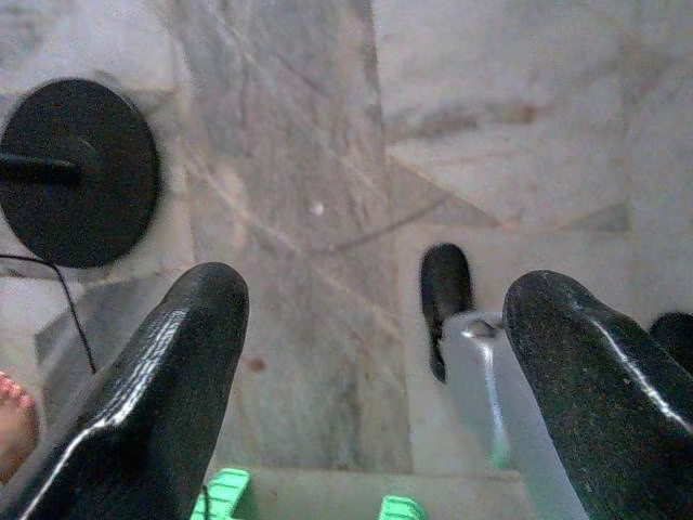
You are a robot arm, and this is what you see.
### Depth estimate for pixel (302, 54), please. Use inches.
Approx. 26.4 in

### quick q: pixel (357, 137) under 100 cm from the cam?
Yes

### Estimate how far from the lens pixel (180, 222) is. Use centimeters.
Approx. 72.3 cm

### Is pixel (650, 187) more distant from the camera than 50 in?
No

